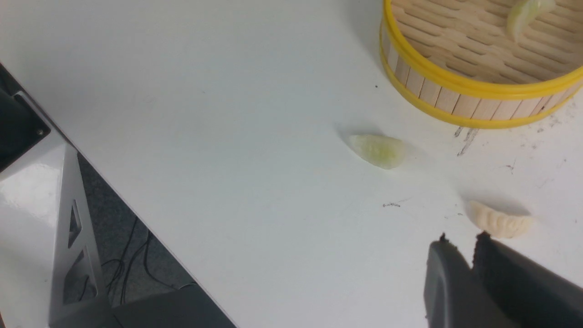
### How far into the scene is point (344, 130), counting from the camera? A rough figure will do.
approximately 18 inches

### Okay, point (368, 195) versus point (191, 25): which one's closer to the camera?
point (368, 195)

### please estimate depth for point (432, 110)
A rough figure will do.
approximately 17 inches

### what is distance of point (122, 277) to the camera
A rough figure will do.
approximately 49 inches

